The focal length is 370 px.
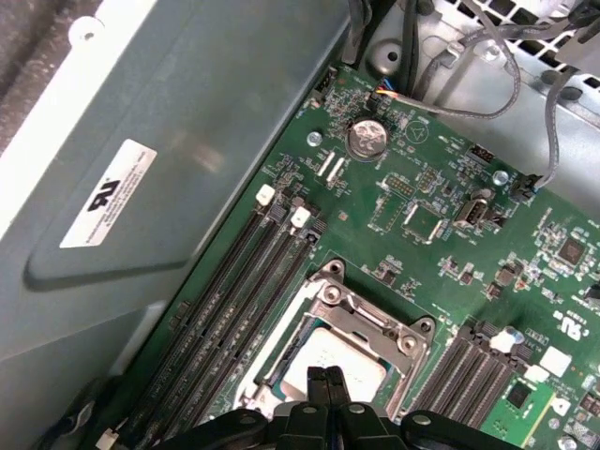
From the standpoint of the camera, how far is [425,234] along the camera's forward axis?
0.640 feet

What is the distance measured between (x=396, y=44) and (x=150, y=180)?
17.6 centimetres

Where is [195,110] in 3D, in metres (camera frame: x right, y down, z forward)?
(-0.030, -0.034, 0.104)

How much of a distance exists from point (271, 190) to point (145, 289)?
0.236 ft

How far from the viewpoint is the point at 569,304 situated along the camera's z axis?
0.628ft

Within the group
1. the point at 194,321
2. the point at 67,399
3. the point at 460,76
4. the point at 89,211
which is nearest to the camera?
the point at 89,211

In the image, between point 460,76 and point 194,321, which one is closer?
point 194,321

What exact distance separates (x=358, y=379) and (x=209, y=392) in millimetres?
78

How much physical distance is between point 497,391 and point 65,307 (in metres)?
0.194

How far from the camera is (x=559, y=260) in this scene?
0.632 ft

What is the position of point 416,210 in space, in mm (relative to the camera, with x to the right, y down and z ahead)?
(61, -10, 196)

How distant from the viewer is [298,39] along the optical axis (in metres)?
0.148

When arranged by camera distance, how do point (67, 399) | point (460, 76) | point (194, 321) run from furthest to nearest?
point (460, 76)
point (194, 321)
point (67, 399)

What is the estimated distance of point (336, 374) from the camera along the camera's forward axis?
0.141m

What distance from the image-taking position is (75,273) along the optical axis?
96 millimetres

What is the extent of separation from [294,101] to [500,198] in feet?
0.393

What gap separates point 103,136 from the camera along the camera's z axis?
0.247ft

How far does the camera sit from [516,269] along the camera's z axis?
192mm

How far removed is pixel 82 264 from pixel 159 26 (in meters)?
0.063

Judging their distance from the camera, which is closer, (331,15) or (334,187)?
(331,15)

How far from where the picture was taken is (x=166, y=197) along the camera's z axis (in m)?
0.121

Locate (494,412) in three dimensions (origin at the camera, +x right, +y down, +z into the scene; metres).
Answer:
(0.096, 0.091, 0.181)

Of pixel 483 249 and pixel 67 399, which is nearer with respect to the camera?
pixel 67 399
